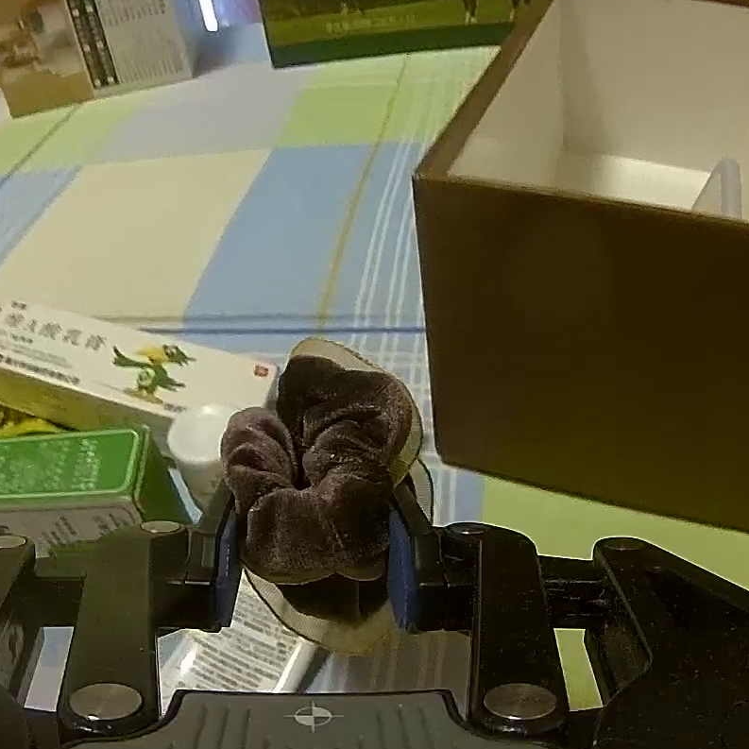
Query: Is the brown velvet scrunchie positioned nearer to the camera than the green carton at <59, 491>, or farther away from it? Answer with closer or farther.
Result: Closer
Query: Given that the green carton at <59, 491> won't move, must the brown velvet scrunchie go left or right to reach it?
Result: Left
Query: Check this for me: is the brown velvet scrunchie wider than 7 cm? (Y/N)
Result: N
